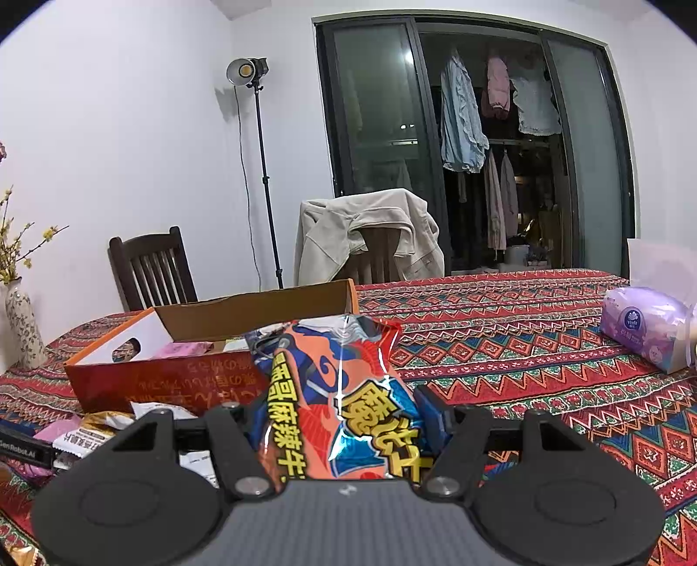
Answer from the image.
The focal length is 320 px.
Query: Which of these two is further from the camera: the surface at (449, 137), the surface at (552, 201)? Answer in a sentence.
Result: Of the surface at (449, 137) and the surface at (552, 201), the more remote from the camera is the surface at (552, 201).
Query: For the log: distance between the surface at (316, 40) and the surface at (143, 99)? Roughly is fine. Answer in a sentence.
Result: The surface at (316, 40) and the surface at (143, 99) sit about 133 cm from each other.
Query: depth from camera for the surface at (285, 153)
Roughly is fine. Answer in a sentence.
Result: Relative to the camera, the surface at (285, 153) sits at a depth of 174 cm.
Query: how far away is the surface at (316, 40) from the camera in this shot
Roughly is fine. Answer in a sentence.
Result: The z-distance from the camera to the surface at (316, 40) is 157 cm.
Query: How far are the surface at (285, 153) and the surface at (541, 248) from each other? Roughly is fine. Answer in a sentence.
Result: The Euclidean distance from the surface at (285, 153) to the surface at (541, 248) measures 304 cm.
